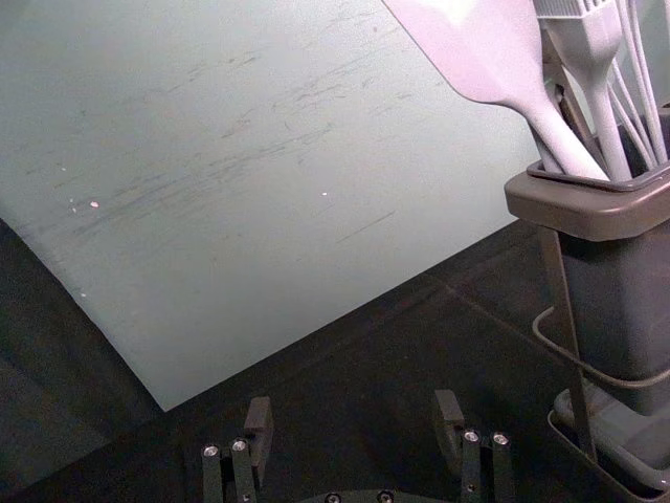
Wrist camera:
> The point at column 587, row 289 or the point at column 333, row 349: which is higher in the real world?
The point at column 587, row 289.
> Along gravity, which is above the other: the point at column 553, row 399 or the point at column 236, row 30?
The point at column 236, row 30.
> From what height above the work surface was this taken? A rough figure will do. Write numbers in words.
Thirty-five centimetres.
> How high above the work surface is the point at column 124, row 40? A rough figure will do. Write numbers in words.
Thirty-six centimetres.
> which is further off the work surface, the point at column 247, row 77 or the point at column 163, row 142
The point at column 247, row 77.
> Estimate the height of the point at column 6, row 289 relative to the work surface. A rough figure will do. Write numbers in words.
Fifteen centimetres.
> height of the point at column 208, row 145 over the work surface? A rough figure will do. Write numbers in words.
Twenty centimetres.
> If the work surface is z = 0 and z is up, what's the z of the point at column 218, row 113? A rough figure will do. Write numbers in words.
Twenty-three centimetres.
